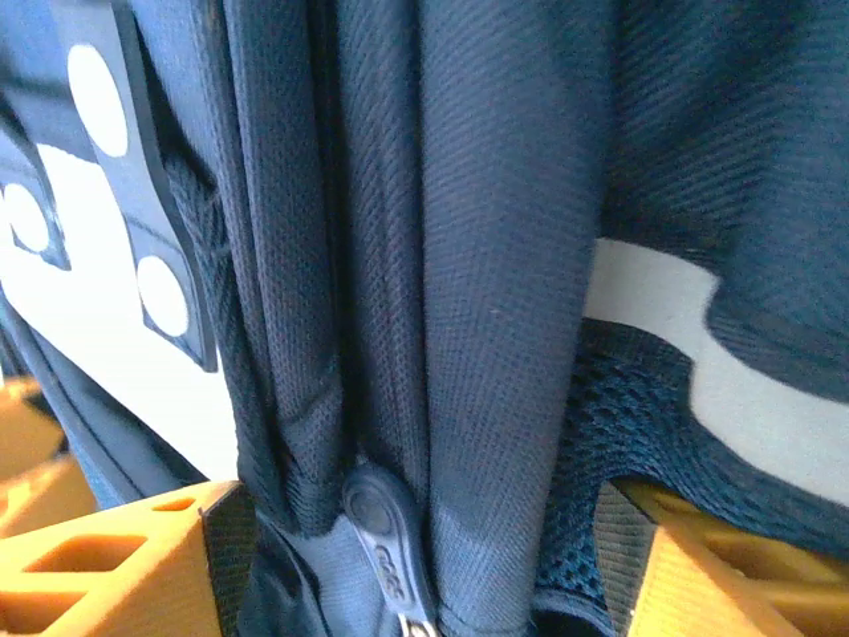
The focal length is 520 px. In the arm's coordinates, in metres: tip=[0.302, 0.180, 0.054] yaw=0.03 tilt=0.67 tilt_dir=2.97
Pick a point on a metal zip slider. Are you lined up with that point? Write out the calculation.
Metal zip slider: at (381, 510)
Spot straight below the gripper: (432, 514)
Error right in the picture: about -0.003 m
Error up in the picture: about 0.006 m
Picture right, in the arm's axes = (cos(yaw), sin(yaw)) = (cos(0.03), sin(0.03)) = (1.000, 0.030)
Picture up, in the arm's axes = (-sin(yaw), cos(yaw)) = (-0.030, 1.000)
Move = error right * picture right + error up * picture up = -0.003 * (1.000, 0.030) + 0.006 * (-0.030, 1.000) = (-0.003, 0.006) m
New position = tip + move = (0.302, 0.180) + (-0.003, 0.006) = (0.299, 0.186) m
Distance to move = sqrt((-0.003)^2 + 0.006^2) = 0.007 m
Lined up (within 0.02 m)? 0.007 < 0.02, so yes
